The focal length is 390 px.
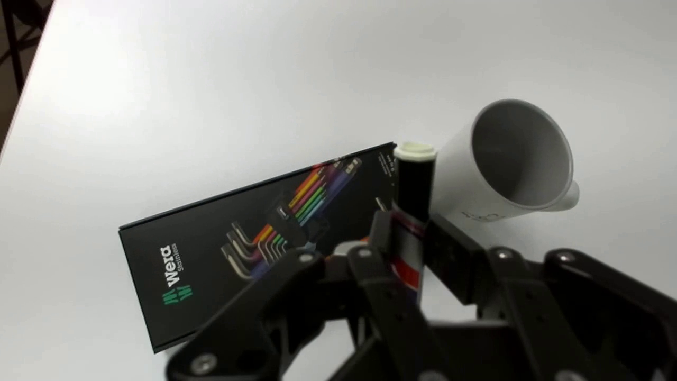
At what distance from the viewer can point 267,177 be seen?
1.185ft

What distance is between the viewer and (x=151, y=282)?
283mm

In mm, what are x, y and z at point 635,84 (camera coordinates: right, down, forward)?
(381, -139, 502)

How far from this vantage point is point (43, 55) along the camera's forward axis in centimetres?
34.9

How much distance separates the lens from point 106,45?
1.188 feet

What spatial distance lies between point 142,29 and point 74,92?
87 mm

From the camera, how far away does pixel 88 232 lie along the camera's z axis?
31.7 centimetres

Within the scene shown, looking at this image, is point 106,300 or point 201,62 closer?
point 106,300

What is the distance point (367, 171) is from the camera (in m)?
0.345

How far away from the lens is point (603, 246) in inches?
16.61

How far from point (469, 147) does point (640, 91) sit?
0.374m

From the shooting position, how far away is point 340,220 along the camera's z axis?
12.85 inches

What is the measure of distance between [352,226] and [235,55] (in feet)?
0.688

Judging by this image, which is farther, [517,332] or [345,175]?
[345,175]

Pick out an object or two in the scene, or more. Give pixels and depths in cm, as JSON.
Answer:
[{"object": "marker", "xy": [415, 188], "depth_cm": 15.0}, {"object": "mug", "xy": [458, 174], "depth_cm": 31.1}]

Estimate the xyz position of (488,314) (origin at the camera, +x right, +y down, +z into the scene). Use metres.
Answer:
(0.037, 0.031, 0.098)

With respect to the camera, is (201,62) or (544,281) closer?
(544,281)
